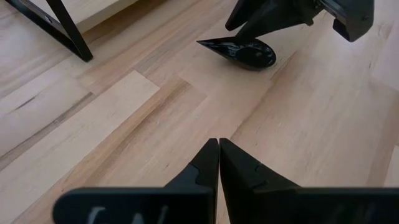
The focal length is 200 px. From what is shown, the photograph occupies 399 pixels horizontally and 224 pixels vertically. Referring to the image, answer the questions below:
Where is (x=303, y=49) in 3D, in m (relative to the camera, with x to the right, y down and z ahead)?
(0.139, -0.088, 0.272)

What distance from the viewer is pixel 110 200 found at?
0.112 ft

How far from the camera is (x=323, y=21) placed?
30.3cm

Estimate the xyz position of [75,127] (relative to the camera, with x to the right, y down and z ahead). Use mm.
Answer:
(-123, 13, 197)

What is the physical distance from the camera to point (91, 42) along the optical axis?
252 mm

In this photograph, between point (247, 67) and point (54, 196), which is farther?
point (247, 67)

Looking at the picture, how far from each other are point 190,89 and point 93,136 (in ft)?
0.360

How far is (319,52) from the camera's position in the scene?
27.1 cm

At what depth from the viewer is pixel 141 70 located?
236 mm

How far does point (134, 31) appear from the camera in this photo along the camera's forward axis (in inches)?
10.51

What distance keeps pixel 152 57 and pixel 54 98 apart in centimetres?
11.5

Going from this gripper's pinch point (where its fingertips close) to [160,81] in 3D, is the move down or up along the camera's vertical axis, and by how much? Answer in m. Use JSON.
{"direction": "up", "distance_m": 0.056}

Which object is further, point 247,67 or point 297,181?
point 247,67

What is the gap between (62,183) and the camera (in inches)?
6.78

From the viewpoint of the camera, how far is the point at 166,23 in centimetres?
27.8

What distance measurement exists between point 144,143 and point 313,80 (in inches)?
8.33

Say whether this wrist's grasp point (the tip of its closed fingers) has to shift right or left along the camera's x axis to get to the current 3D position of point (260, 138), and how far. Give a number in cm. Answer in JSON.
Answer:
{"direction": "right", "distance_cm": 5.0}

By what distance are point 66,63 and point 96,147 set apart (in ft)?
0.384

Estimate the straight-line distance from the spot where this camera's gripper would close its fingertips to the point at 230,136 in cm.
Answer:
9.7

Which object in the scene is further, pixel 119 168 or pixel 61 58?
pixel 61 58

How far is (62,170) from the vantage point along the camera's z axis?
177 millimetres

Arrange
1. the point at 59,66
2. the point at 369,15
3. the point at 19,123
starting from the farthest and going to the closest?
the point at 59,66
the point at 19,123
the point at 369,15

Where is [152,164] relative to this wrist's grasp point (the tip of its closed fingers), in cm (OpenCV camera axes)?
(-5.5, 2.8, 7.5)

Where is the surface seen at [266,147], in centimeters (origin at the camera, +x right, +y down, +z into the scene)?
(6.5, 3.3, 20.1)

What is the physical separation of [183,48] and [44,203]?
21.1 centimetres

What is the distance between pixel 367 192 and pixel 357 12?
0.180 m

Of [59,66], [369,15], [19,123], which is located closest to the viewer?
[369,15]
